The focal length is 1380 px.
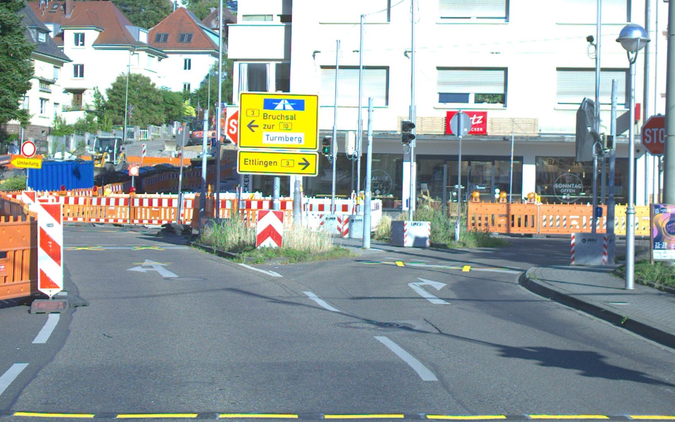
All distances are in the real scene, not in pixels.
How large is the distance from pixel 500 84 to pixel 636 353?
36265 mm

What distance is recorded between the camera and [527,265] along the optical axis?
89.5ft

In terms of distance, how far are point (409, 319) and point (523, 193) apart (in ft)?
102

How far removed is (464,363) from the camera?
11899mm

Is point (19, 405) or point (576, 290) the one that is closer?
point (19, 405)

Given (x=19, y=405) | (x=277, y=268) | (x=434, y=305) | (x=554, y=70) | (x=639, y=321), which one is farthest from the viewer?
(x=554, y=70)

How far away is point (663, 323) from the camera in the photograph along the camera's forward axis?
14.8m

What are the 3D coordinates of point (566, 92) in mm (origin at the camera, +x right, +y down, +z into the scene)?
(8010, -4108, 48115)

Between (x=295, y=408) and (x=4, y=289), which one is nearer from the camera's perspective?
(x=295, y=408)

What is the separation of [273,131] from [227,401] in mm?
19695

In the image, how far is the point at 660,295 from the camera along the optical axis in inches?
732

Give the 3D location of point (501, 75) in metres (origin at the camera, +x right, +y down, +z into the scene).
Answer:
(5.82, -4.77, 48.70)

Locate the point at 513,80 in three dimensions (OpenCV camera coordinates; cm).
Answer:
(623, -459, 4864)

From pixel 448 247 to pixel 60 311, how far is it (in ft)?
57.2

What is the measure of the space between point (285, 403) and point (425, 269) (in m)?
15.9

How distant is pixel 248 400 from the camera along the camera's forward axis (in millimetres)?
9703

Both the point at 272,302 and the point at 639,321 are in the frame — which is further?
the point at 272,302

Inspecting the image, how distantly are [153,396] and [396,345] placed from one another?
394cm

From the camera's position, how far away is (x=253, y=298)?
61.4 feet

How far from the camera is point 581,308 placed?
18.1m

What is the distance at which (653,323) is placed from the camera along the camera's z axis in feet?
48.9

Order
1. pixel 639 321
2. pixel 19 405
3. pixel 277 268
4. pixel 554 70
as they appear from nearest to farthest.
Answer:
pixel 19 405, pixel 639 321, pixel 277 268, pixel 554 70

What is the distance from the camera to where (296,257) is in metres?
26.3
